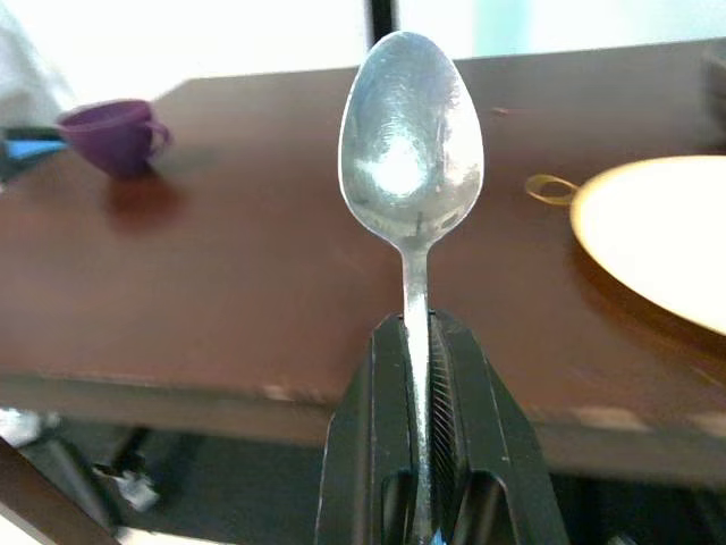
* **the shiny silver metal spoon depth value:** 12.9 cm.
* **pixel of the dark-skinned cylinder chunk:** Not in this picture.
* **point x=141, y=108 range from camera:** 46.3 cm.
